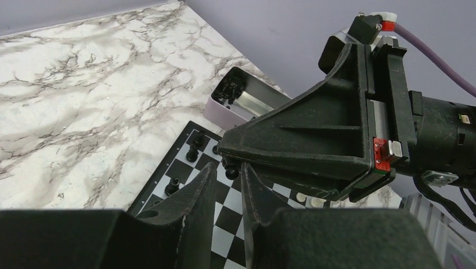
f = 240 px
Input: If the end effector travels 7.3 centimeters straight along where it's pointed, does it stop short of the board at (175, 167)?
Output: yes
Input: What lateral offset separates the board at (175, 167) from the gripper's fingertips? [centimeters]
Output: 8.7 centimeters to the left
